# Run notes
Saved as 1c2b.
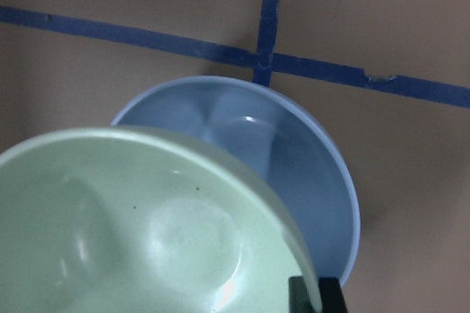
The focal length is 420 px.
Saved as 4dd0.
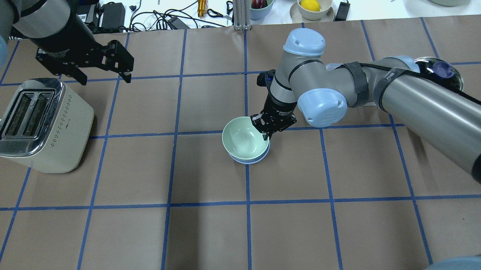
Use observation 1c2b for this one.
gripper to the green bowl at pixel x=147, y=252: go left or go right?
left
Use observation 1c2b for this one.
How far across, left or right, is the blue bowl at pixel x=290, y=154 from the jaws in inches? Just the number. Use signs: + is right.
-0.3
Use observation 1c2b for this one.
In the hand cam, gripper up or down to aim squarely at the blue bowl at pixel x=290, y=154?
up
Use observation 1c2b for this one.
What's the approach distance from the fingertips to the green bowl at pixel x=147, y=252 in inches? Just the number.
1.2
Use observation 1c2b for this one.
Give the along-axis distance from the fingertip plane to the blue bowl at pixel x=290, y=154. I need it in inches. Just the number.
3.0
